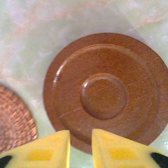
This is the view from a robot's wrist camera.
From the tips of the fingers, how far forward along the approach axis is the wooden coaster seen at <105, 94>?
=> 5.0 cm.
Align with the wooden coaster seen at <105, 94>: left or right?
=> Right.
